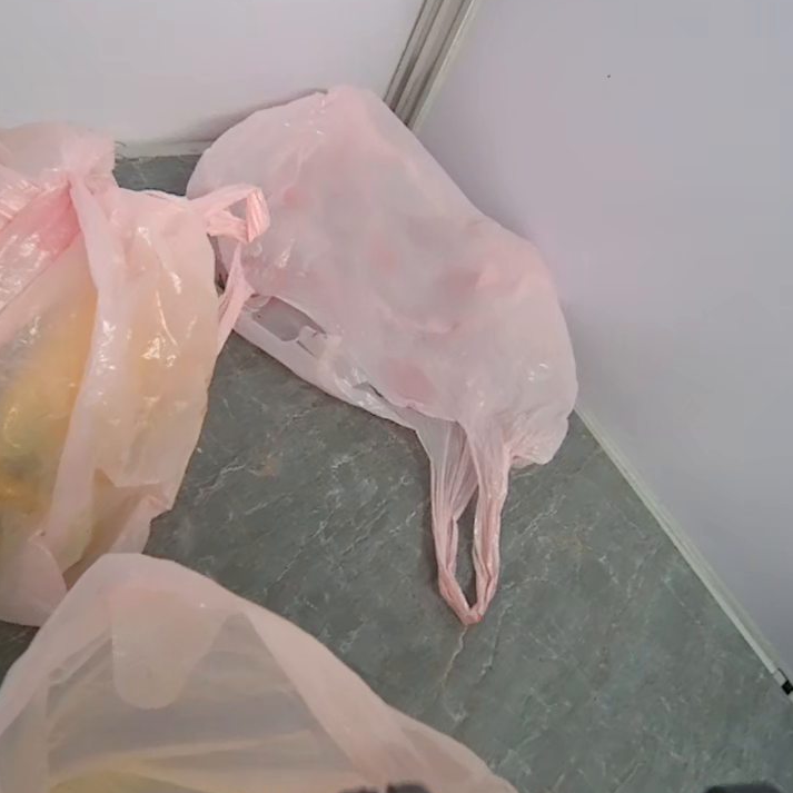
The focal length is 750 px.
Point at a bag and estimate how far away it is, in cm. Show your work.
Position in the image: (407, 301)
Endpoints: (252, 115), (521, 465)
Size in the image = √((521 − 252)² + (465 − 115)²) = 441 px
True size ≈ 35.6 cm
Depth = focal length × true size ÷ size in the image = 750 × 35.6 ÷ 441 = 60.5 cm
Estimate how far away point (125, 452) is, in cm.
36.9
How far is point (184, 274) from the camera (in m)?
0.39
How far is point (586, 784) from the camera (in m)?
0.48
